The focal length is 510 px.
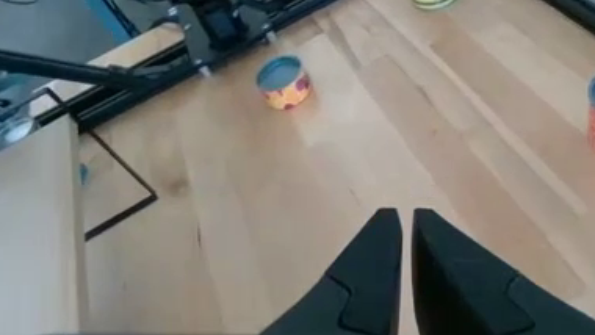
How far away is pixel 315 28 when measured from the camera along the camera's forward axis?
0.715 meters

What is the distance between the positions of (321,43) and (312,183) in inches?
9.48

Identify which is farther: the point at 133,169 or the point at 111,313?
the point at 133,169

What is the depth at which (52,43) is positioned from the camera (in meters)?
2.630

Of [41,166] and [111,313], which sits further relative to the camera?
[111,313]

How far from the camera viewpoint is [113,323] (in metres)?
0.531

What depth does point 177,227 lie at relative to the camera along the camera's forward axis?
57.9cm

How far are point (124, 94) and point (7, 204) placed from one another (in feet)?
1.091

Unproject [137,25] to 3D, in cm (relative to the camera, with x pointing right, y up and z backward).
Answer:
(-61.8, 55.6, -201.8)

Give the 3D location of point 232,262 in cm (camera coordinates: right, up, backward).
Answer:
(-6.2, -9.4, -51.9)

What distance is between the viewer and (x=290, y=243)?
0.504 meters

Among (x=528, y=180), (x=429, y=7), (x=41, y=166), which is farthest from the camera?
(x=429, y=7)

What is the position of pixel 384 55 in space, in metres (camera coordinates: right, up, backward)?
(0.111, 0.142, -0.622)

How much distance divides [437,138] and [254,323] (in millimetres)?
253

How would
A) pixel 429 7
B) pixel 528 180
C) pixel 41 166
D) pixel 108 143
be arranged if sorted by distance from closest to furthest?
pixel 528 180
pixel 41 166
pixel 429 7
pixel 108 143

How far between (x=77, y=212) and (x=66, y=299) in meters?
0.083

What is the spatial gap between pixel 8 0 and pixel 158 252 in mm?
2978

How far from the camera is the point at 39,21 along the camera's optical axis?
2.851 m

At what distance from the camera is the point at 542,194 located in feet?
1.393

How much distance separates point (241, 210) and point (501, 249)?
27.3 centimetres

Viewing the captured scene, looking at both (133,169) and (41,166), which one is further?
(133,169)

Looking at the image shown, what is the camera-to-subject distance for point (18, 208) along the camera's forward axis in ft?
1.466

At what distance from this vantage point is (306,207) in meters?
0.524
